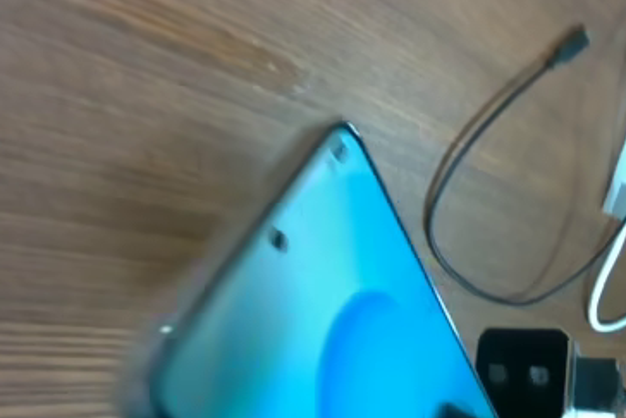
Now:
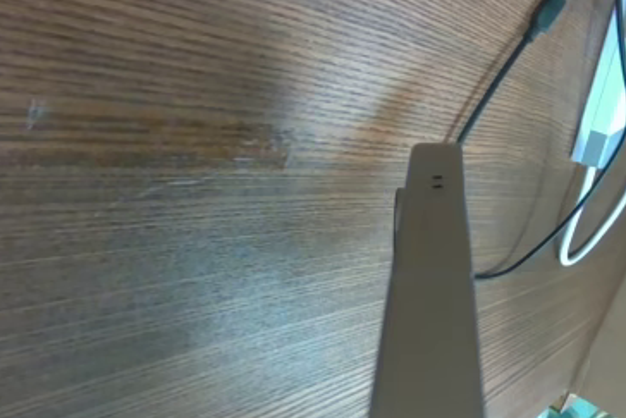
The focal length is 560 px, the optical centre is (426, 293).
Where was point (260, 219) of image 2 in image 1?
[269, 140]
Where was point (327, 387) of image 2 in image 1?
hidden
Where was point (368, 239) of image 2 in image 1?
hidden
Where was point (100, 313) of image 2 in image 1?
[116, 167]
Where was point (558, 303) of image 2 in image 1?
hidden
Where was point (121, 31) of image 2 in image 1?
out of view
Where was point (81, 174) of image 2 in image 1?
[125, 40]
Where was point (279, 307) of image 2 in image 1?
hidden
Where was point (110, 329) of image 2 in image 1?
[121, 185]
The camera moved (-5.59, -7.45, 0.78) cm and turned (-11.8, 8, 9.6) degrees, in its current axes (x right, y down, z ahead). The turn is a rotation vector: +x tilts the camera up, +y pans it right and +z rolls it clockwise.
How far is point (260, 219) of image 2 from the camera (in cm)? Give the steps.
Match in image 1: (269, 140)
Lens distortion: small
With the camera's turn undone = (269, 140) rotated by (11.8, -8, -9.6) degrees = (126, 35)
Shift in y = 35 - 219 = -184 px
Pixels from centre = 35 - 293 = -258 px
Depth = (focal length × move down - pixels from centre × move ahead) / shift = (560 × (-7.45) - (-258) × 0.78) / (-184) = (-4172 - (-201.24)) / (-184) = -3970.76 / (-184) = 21.6 cm
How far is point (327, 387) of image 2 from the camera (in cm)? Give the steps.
Match in image 1: hidden, so can't triangulate
Depth ≈ 31.3 cm
